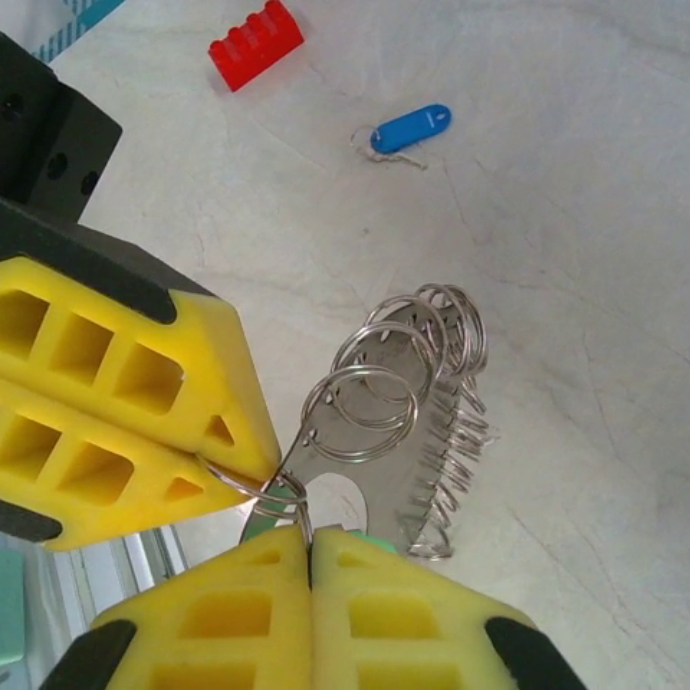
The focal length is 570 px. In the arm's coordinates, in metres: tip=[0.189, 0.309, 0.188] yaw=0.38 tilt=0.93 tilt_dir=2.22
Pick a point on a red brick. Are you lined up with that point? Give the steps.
Red brick: pixel (253, 45)
Where the gripper would land, going straight down: (449, 584)
Error right in the image ≈ -0.092 m
Error up in the image ≈ 0.351 m
Image right, in the arm's axes = (cos(yaw), sin(yaw)) = (cos(0.38), sin(0.38)) = (0.929, 0.371)
Image up, in the arm's axes = (-sin(yaw), cos(yaw)) = (-0.371, 0.929)
Move = error right * image right + error up * image up = -0.092 * (0.929, 0.371) + 0.351 * (-0.371, 0.929) = (-0.216, 0.292) m
Target = tip + move = (0.189, 0.309) + (-0.216, 0.292) = (-0.027, 0.601) m
Length of the move = sqrt((-0.216)^2 + 0.292^2) = 0.363 m
Lined up (within 0.02 m)? 0.363 >= 0.02, so no
